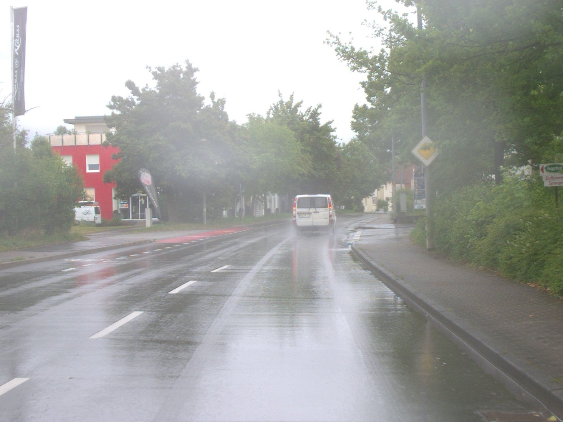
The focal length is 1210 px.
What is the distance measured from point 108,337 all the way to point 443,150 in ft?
61.4

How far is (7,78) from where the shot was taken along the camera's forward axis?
35565 mm

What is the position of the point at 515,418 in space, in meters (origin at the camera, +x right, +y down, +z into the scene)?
(1.65, 1.46, 8.52)

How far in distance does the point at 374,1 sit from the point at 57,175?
1258cm

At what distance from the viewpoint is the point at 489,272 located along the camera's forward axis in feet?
74.1

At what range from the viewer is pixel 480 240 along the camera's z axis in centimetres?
2494

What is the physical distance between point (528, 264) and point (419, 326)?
1141 centimetres

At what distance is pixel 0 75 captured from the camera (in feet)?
116

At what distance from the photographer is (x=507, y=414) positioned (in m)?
8.61

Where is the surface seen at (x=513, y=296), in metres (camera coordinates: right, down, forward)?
(3.33, 1.22, 17.31)

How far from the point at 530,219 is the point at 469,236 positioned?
4.37 metres

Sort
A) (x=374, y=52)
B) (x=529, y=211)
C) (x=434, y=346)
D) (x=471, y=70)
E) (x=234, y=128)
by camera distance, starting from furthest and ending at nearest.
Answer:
(x=234, y=128) → (x=374, y=52) → (x=434, y=346) → (x=529, y=211) → (x=471, y=70)

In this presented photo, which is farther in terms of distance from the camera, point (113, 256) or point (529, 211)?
point (113, 256)

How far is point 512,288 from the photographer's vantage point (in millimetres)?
18596

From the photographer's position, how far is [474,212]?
2720 cm

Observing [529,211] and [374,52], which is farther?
[374,52]

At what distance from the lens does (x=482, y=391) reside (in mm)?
30385

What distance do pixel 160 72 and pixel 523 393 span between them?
60.8m

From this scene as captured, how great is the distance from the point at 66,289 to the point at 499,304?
27816 millimetres

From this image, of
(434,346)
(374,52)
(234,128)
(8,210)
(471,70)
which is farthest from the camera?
(234,128)

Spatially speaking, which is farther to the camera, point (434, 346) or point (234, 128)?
point (234, 128)

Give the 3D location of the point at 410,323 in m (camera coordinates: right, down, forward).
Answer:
(3.32, 2.85, 30.97)

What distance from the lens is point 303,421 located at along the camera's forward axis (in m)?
8.39
